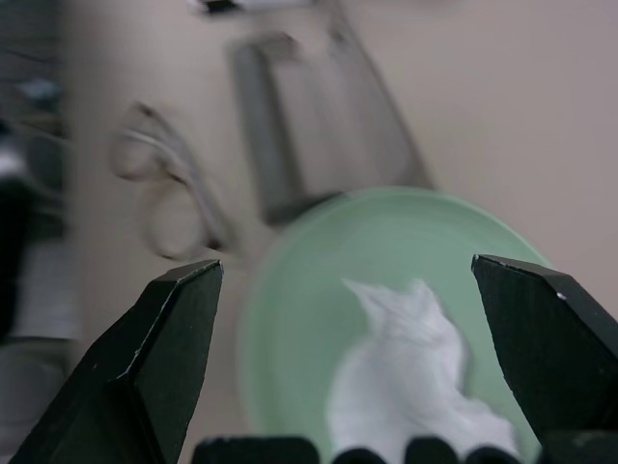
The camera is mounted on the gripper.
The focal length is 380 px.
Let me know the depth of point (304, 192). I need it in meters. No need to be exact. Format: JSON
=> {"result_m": 0.24}
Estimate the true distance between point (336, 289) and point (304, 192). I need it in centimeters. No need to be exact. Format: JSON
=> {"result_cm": 6}
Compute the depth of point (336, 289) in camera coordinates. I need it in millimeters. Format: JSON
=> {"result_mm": 216}
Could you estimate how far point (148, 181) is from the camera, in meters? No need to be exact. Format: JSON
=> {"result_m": 0.24}
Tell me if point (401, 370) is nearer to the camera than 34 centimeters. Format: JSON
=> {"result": true}
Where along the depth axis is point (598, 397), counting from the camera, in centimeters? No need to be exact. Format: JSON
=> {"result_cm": 6}
